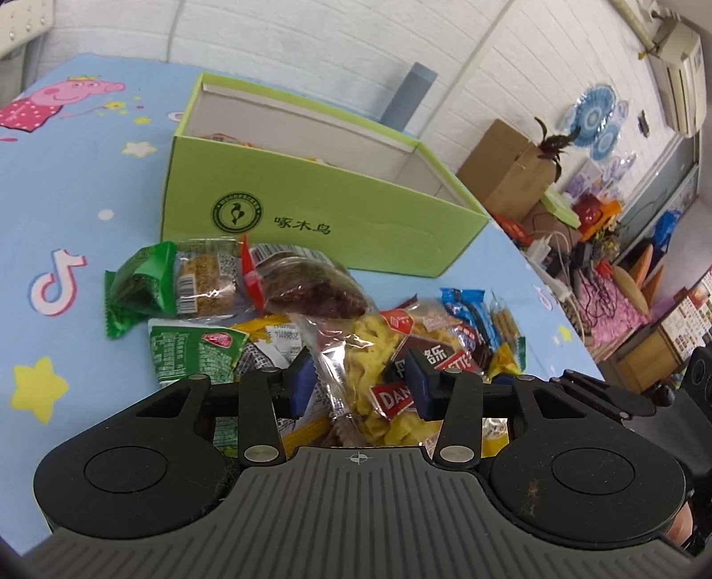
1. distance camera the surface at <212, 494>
Around 4.6 cm.
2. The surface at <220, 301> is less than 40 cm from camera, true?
yes
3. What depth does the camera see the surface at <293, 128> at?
It's roughly 33.2 cm from the lens.
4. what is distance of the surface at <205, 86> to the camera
That's 25.9 cm.
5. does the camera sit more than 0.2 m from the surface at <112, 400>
no
